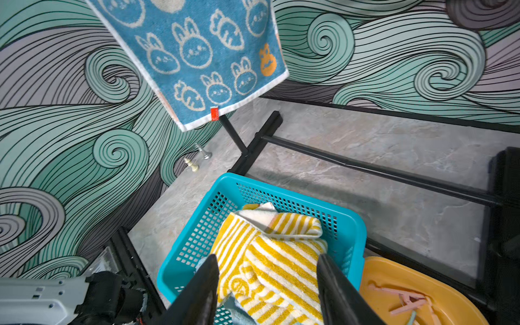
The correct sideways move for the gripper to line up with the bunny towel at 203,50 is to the left.
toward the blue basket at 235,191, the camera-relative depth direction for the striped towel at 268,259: farther
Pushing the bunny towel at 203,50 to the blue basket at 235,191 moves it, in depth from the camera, farther
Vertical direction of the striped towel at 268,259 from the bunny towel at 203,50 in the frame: down
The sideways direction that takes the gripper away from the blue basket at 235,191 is right.
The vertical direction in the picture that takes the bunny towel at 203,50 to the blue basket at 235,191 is down.
